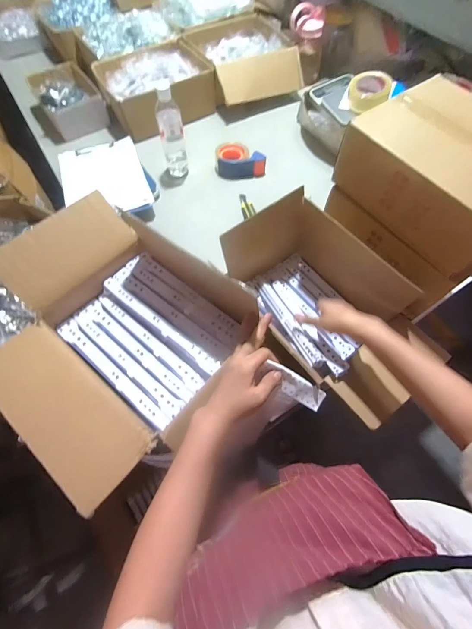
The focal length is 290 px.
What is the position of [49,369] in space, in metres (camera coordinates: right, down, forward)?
(-0.307, 0.091, 0.484)

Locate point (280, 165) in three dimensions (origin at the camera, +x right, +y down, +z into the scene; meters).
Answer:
(0.133, -0.444, 0.878)

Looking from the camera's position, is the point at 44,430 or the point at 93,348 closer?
the point at 44,430

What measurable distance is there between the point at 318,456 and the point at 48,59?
2.081 metres

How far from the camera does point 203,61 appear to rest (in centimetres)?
95.8

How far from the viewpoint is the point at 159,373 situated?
0.534 meters

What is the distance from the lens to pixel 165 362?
0.544 meters

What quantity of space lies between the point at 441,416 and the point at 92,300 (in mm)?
631

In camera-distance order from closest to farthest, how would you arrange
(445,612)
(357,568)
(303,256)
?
(445,612) → (357,568) → (303,256)

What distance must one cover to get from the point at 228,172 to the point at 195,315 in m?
0.541

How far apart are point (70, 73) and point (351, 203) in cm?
107.3

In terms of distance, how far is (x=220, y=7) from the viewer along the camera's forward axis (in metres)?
1.080

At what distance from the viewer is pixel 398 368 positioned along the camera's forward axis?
456 mm

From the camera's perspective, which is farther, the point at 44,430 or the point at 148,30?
the point at 148,30

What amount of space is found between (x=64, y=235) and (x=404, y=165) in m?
0.605

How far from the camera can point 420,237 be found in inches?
21.00

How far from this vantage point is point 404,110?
1.754 feet

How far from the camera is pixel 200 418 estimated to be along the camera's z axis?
0.422 metres

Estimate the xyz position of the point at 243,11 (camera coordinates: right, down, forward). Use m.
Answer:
(0.030, -1.134, 1.100)

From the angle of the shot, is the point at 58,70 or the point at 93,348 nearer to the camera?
the point at 93,348

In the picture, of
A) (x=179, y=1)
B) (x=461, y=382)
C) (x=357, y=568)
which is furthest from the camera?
(x=179, y=1)

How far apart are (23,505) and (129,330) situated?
103.7 centimetres

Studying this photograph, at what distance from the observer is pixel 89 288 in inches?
23.30
